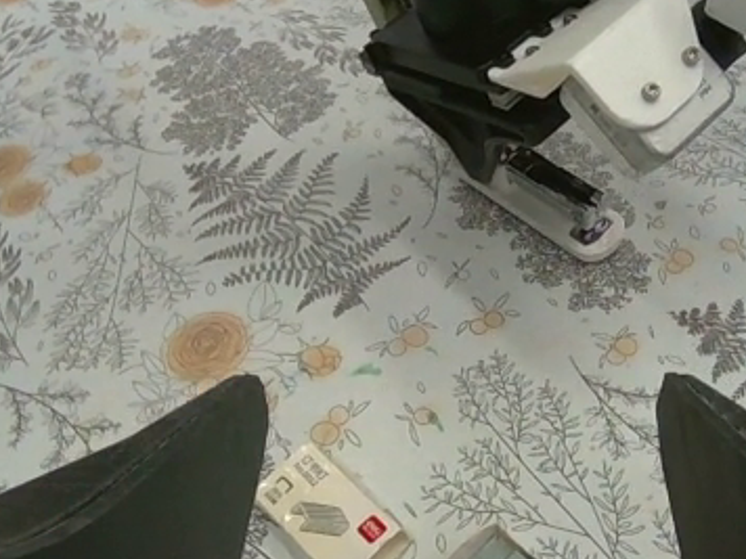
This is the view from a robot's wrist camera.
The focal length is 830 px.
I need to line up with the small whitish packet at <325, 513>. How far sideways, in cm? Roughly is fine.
left 5 centimetres
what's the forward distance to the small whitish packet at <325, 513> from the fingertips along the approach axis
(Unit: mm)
about 49 millimetres
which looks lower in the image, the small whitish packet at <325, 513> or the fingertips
the small whitish packet at <325, 513>
